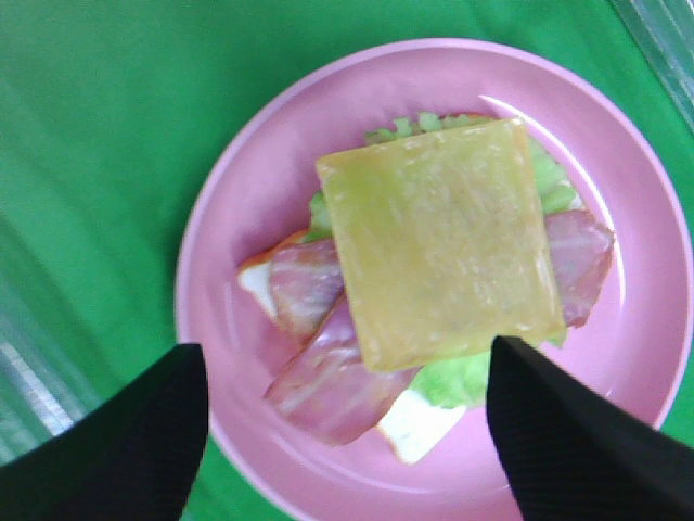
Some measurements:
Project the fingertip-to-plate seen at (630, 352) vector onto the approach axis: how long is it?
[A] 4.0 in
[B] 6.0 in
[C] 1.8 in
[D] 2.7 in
A
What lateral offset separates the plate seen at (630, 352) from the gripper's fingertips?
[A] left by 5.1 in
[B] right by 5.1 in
B
